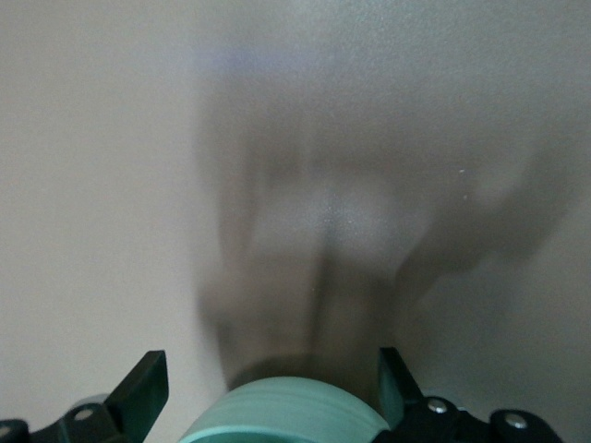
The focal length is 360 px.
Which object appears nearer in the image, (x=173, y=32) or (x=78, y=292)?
(x=173, y=32)

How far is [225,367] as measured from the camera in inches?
8.19

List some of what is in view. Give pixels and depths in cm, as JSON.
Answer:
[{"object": "green rounded wall", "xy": [285, 415], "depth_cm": 14.1}]

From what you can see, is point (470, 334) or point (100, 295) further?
point (100, 295)

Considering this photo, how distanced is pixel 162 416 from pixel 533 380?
221 millimetres

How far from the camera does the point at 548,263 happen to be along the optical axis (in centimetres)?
14.5

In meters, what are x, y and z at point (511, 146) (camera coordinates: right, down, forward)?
(0.080, -0.029, 0.133)

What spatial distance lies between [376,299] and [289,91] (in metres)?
0.102

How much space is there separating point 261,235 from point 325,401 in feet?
0.261

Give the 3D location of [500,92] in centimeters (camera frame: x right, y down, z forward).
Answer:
(7.2, -4.7, 12.7)

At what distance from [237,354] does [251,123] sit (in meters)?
0.129

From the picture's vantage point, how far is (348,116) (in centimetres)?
14.2

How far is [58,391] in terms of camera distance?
0.255 m

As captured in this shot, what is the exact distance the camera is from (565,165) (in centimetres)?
13.1

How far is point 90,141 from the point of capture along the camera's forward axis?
0.174m

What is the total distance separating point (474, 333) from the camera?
164 millimetres

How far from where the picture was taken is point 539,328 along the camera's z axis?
15.7 centimetres

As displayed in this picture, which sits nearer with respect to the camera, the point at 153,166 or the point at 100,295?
the point at 153,166
